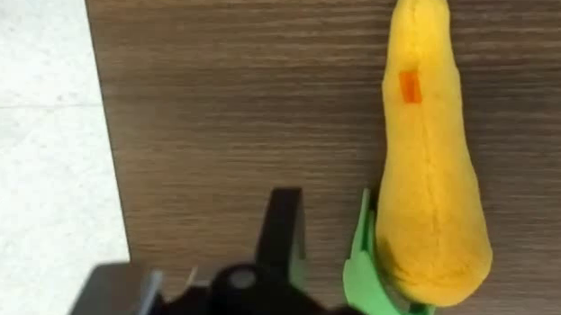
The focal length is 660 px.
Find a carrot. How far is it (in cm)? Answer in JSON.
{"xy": [430, 167], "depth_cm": 18.8}
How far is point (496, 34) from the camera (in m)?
0.244
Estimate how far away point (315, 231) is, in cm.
28.0
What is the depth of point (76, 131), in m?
1.093
